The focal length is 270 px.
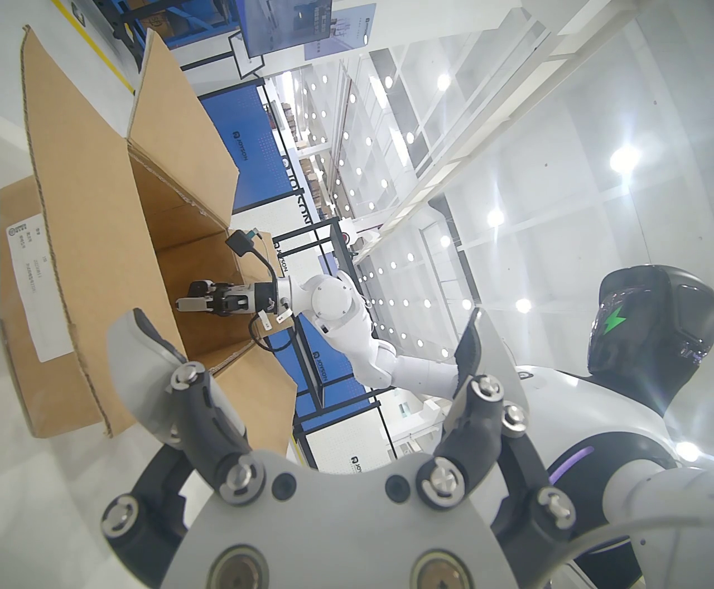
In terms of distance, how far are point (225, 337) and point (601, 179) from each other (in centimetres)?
520.8

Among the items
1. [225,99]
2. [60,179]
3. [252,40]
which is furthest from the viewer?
[225,99]

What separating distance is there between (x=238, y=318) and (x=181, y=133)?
0.324 meters

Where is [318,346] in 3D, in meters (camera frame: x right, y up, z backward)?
(-0.270, -0.545, -3.106)

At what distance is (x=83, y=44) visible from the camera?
1434 millimetres

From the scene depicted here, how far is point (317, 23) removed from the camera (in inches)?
87.34

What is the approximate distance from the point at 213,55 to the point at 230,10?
0.727 metres

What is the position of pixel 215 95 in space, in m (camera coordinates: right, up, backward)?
(-1.513, 2.445, -3.073)

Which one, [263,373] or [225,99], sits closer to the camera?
[263,373]

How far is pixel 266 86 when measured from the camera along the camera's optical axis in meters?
3.240

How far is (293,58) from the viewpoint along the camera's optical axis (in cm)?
286.7

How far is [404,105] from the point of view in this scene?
17.471ft

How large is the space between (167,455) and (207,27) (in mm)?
3640

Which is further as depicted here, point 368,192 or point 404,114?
point 368,192

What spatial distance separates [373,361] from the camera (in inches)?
21.46

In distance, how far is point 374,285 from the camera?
7859 mm

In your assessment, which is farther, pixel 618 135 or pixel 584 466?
pixel 618 135

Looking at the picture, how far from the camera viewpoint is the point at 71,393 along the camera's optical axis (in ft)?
0.738

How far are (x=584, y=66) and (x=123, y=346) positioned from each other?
5757 millimetres

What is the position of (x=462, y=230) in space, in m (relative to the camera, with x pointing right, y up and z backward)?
(2.600, 1.481, -5.668)

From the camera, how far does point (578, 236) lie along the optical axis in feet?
12.639

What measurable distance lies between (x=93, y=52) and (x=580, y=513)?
2991mm

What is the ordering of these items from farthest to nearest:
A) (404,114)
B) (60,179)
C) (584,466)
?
(404,114)
(584,466)
(60,179)
